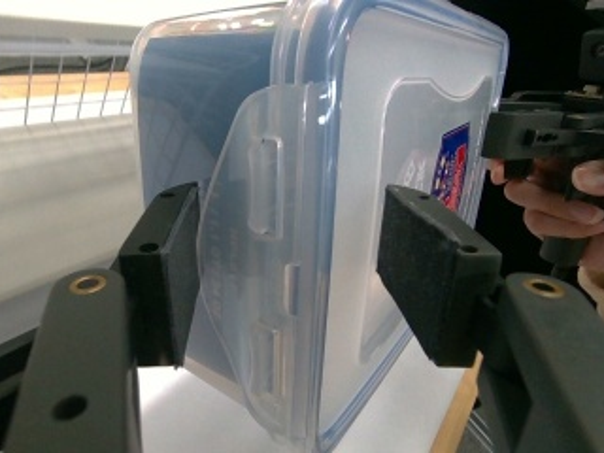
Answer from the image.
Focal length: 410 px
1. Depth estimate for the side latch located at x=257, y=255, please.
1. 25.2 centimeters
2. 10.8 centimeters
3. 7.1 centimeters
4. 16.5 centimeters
2
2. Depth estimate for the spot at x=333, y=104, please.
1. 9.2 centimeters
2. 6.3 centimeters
1
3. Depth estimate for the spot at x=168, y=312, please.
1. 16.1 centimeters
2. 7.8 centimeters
2
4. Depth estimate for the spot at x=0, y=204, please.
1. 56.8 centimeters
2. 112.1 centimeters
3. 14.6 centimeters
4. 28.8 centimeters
4
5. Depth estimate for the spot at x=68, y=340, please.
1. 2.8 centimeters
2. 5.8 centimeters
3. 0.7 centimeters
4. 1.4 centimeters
2
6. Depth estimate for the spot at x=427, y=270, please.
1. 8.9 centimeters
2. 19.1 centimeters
1
